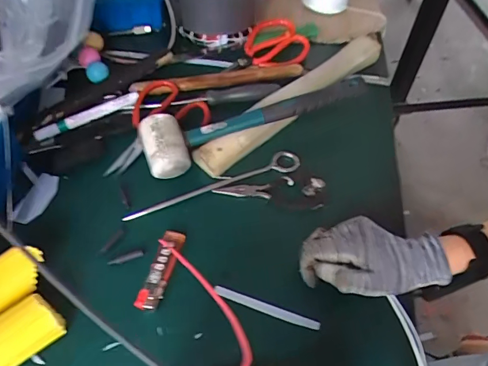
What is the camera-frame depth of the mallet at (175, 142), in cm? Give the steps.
Edges: (139, 132), (367, 89)
Physical size across the line of sight ≈ 30.2 cm
Apparent size = sqrt((367 - 139)^2 + (132 - 89)^2) = 232 px
Focal length ≈ 400 px
Depth = focal length * physical size / apparent size = 400 * 30.2 / 232 = 52.1 cm
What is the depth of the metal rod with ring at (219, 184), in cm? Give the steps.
Edges: (123, 217), (300, 164)
Physical size across the line of sight ≈ 22.6 cm
Apparent size = sqrt((300 - 123)^2 + (217 - 164)^2) = 185 px
Depth = focal length * physical size / apparent size = 400 * 22.6 / 185 = 48.9 cm
